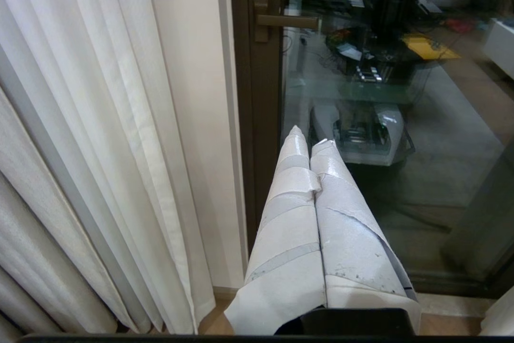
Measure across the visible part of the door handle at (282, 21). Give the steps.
Actual span ≈ 11.8 cm
Opposite edges: (255, 21), (318, 21)
Span in pixels = 318 - 255 = 63 px
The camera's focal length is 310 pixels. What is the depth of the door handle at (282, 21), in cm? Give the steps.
Distance from the camera = focal length * actual span / span in pixels = 310 * 11.8 / 63 = 58.1 cm
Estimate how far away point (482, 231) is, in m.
1.05
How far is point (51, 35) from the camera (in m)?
0.41
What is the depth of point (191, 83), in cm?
62.3
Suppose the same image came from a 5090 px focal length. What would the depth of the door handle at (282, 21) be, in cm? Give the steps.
Distance from the camera = focal length * actual span / span in pixels = 5090 * 11.8 / 63 = 953.4 cm
